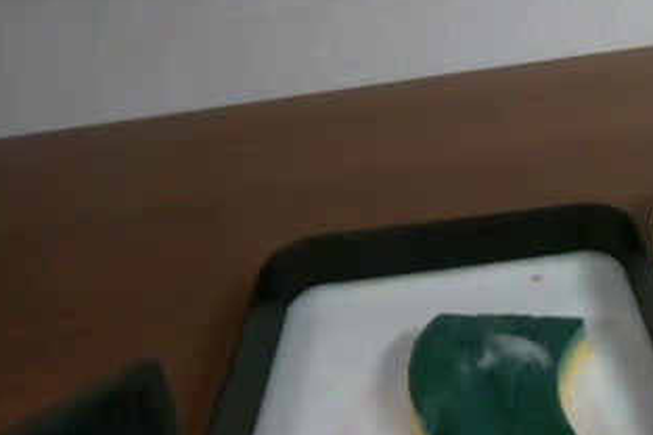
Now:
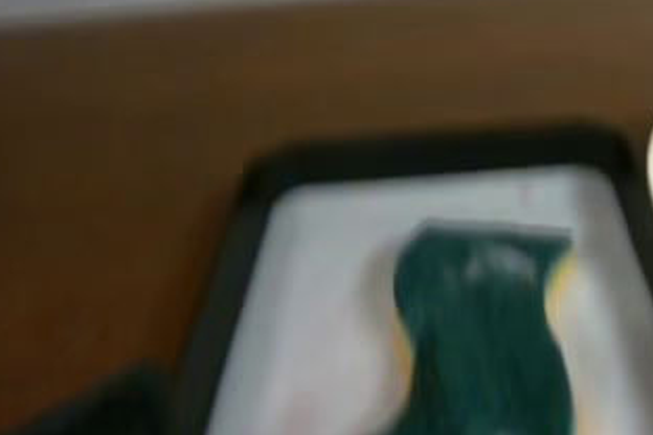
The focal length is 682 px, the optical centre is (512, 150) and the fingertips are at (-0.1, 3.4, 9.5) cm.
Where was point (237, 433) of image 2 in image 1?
out of view
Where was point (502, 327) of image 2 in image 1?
[517, 416]
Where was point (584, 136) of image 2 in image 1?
[593, 223]
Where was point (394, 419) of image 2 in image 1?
out of view
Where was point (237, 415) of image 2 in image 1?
out of view
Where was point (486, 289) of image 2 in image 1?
[500, 378]
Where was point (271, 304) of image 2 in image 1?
[287, 406]
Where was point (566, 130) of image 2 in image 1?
[574, 218]
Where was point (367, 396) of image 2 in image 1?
out of view
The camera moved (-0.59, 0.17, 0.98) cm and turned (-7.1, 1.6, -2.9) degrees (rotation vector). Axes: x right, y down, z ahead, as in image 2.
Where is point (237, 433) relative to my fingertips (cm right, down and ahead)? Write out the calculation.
Same point in image 1: out of view, so can't triangulate
Depth: about 24.8 cm
Right of the camera = (x - centre x) * depth / focal length = (237 - 512) * 24.8 / 682 = -10.0 cm
Down from the camera = (y - centre y) * depth / focal length = (433 - 150) * 24.8 / 682 = 10.3 cm
From the fingertips = (right, down, depth) - fingertips = (-10.0, 10.3, 24.8) - (-0.1, 3.4, 9.5) = (-9.9, 6.9, 15.3) cm
Between the fingers? no
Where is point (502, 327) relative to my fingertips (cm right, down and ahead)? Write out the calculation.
Same point in image 1: (517, 416)
Lens distortion: small
With the camera's turn undone = (517, 416) rotated by (7.1, -1.6, 2.9) degrees = (487, 322)
Disparity in x = 487 - 502 = -15 px
Pixels from centre = 487 - 512 = -25 px
Depth = (focal length * move right - pixels from centre * move ahead) / disparity = (682 * (-0.59) - (-25) * 0.98) / (-15) = (-402.38 - (-24.5)) / (-15) = -377.88 / (-15) = 25.2 cm
Right of the camera = (x - centre x) * depth / focal length = (502 - 512) * 25.2 / 682 = -0.4 cm
Down from the camera = (y - centre y) * depth / focal length = (327 - 150) * 25.2 / 682 = 6.5 cm
From the fingertips = (right, down, depth) - fingertips = (-0.4, 6.5, 25.2) - (-0.1, 3.4, 9.5) = (-0.3, 3.1, 15.7) cm
Between the fingers? no
